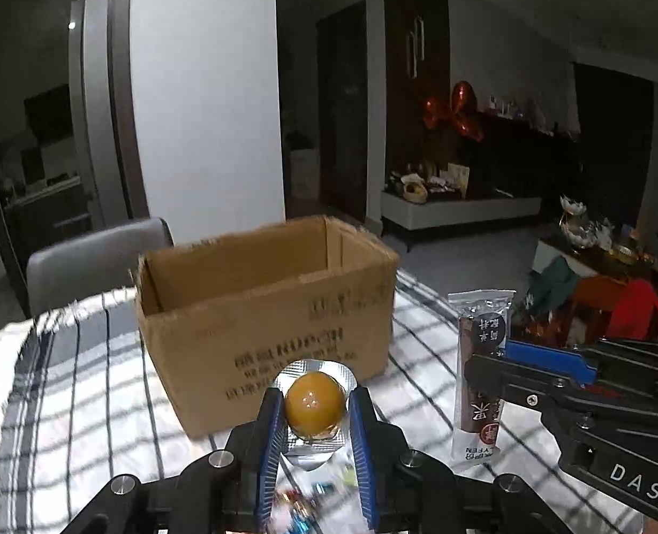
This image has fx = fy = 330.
(1) Give me the range from the camera to the yolk pack seen at x=315, y=405. (in metres) No need to be exact.
Solution: It's 0.1 m away.
(2) Guess how far point x=567, y=205 is from the lens. (in metres) No need to be exact.
Solution: Approximately 1.6 m.
(3) How far is point x=116, y=191 from where the picture was taken? (in metres) No need to be exact.
Solution: Depth: 1.2 m.
(4) farther from camera: point x=351, y=123 or point x=460, y=504?
Solution: Point x=351, y=123.
(5) Any idea how far point x=567, y=205 is from the yolk pack seen at x=315, y=405? (in metres) No need to be exact.
Solution: Best guess: 2.1 m.
(6) How much extra depth does point x=553, y=198 have over point x=415, y=390? (in metres) No need to be exact.
Solution: Around 2.9 m deeper.
(7) the camera and point x=373, y=224 more than 2 m apart?
Solution: yes
(8) Straight-line distance, point x=460, y=504 to point x=116, y=191? (in metres) No need to be exact.
Solution: Somewhere around 1.5 m.
